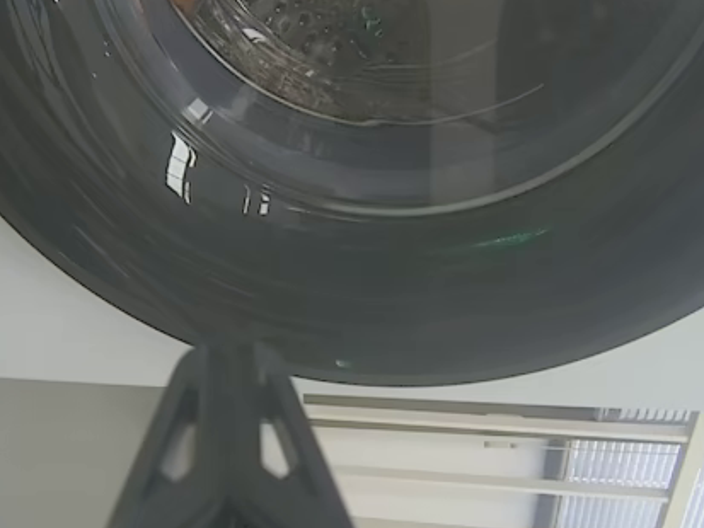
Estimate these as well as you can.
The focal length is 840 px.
Input: What's the spatial distance between the spot at (616,251) and the spot at (554,380) in centimetres?
Output: roughly 10.9 centimeters
Input: Along the viewing direction, how far away is the spot at (529,40) in centimetres?
Output: roughly 40.3 centimeters
Input: Which is at a greater distance from the camera, the spot at (513,89) or the spot at (554,380)?
Output: the spot at (554,380)
